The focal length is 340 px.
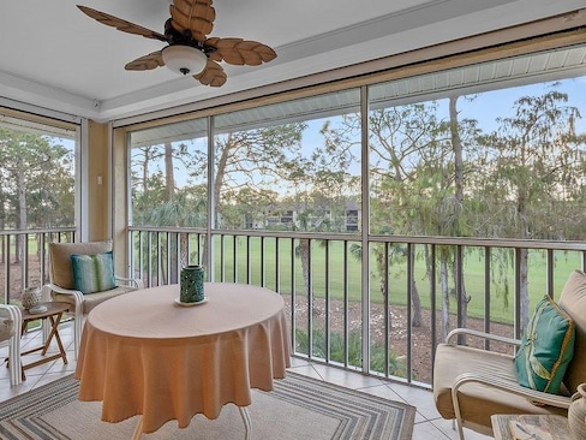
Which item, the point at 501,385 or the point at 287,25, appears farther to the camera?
the point at 287,25

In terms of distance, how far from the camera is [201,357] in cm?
135

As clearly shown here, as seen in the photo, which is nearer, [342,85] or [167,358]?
[167,358]

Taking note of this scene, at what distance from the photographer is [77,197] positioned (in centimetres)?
382

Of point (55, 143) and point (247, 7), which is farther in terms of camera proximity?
point (55, 143)

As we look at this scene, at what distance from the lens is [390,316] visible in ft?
9.44

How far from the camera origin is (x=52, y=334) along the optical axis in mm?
2796

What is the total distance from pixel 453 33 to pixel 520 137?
81 cm

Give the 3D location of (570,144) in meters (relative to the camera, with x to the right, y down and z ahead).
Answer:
(1.69, -0.46, 2.21)

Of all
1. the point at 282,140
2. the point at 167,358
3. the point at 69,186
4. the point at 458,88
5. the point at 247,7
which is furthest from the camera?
the point at 69,186

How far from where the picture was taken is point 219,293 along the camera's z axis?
202cm

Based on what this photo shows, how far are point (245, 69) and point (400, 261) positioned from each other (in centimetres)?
203

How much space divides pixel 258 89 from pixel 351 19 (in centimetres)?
104

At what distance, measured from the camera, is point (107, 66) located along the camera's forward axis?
9.39 ft

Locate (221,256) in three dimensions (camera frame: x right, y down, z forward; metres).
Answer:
(-0.76, 0.38, 3.50)

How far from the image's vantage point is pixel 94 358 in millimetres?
1409

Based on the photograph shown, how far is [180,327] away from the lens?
1453 millimetres

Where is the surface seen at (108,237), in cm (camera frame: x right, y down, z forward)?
(-232, 22, 407)

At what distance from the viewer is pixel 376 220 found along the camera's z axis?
9.01 feet

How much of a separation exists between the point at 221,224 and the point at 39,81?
229 cm

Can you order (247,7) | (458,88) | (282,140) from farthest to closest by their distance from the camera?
1. (282,140)
2. (458,88)
3. (247,7)

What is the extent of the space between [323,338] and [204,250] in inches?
59.4

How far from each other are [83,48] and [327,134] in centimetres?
209
